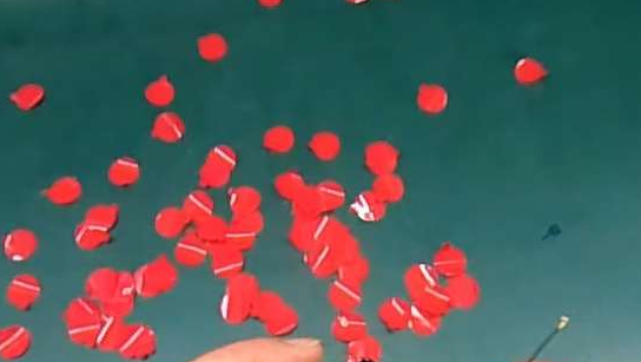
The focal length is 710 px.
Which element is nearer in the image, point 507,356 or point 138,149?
point 507,356

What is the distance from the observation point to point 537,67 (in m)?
0.407

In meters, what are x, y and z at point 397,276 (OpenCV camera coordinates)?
(0.038, 0.048, 0.356)

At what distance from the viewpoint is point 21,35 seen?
0.423 metres

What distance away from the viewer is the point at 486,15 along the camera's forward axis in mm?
424

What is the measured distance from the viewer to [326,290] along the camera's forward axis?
0.353 metres

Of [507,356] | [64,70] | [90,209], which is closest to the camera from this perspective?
[507,356]

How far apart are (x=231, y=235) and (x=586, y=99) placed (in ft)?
0.697

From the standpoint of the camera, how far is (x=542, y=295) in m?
0.352

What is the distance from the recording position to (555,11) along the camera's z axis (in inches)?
16.88

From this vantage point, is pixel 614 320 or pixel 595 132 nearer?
pixel 614 320

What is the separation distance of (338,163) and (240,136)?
0.186 ft

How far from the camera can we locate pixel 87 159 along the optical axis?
390 millimetres

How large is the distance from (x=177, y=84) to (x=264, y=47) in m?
0.056

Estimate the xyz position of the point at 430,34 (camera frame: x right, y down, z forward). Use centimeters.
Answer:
(6.5, -8.6, 41.8)

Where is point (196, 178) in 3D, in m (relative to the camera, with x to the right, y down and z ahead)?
(-0.067, -0.001, 0.381)

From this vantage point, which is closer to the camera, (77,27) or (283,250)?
(283,250)

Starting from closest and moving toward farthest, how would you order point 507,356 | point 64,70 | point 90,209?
point 507,356
point 90,209
point 64,70

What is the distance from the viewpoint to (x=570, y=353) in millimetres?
340

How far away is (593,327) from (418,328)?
8.4 cm

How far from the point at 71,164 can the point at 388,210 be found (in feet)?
0.577

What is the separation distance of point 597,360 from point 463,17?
0.675 feet

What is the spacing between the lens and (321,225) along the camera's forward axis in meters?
0.367
